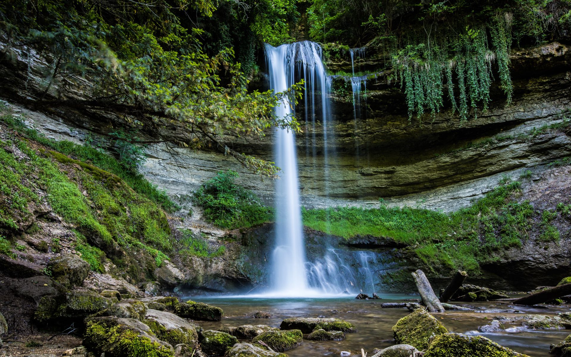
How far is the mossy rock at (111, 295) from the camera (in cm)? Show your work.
Edge pixels: (100, 292), (121, 299)
Real size ≈ 31.6 cm
Size in pixels = √((121 − 100)² + (299 − 292)²) = 22 px
Focal length ≈ 280 px
Depth = focal length × real size ÷ size in pixels = 280 × 31.6 ÷ 22 = 402.2 cm
